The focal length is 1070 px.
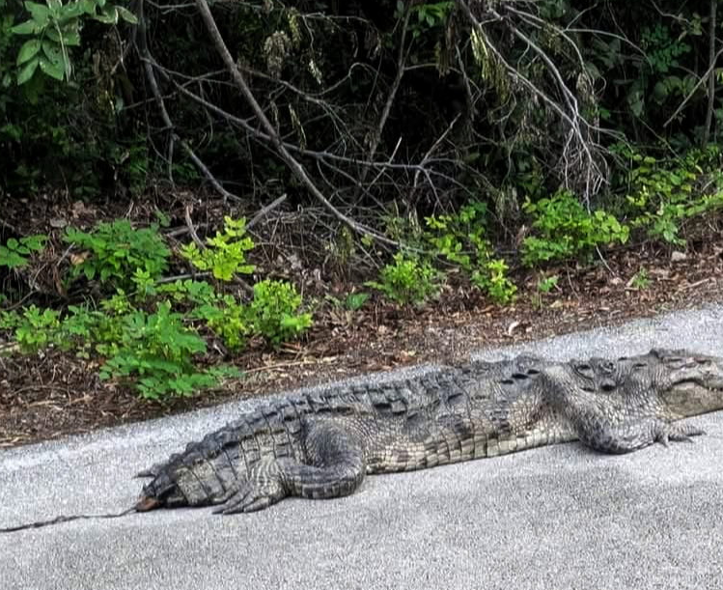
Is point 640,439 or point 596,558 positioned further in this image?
point 640,439

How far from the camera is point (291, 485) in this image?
382 centimetres

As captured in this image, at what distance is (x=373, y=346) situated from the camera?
5.97 metres

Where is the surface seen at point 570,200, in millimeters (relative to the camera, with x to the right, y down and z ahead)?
(1381, -624, 6990)

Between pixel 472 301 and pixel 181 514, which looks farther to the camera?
pixel 472 301

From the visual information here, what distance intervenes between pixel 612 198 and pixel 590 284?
1.01m

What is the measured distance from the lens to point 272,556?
333cm

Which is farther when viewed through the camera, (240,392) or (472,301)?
(472,301)

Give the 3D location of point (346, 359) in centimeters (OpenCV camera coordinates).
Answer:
(-8, 35, 576)

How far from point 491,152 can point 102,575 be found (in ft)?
19.1

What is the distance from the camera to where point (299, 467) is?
3847mm

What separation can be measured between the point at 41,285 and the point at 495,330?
3.06 m

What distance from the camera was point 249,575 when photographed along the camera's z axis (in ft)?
10.5

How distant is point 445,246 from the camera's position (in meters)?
6.94

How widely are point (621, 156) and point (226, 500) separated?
5418mm

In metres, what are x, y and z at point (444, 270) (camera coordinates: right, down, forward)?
(0.55, -0.16, 6.99)

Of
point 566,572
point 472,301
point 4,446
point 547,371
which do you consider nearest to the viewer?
point 566,572

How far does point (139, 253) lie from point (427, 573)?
426 cm

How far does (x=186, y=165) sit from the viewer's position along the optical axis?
27.3 ft

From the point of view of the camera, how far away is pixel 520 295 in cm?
668

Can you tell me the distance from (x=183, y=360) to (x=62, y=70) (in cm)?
145

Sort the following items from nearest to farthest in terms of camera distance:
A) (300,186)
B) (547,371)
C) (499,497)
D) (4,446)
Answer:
(499,497) → (547,371) → (4,446) → (300,186)

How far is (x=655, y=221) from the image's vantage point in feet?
23.3
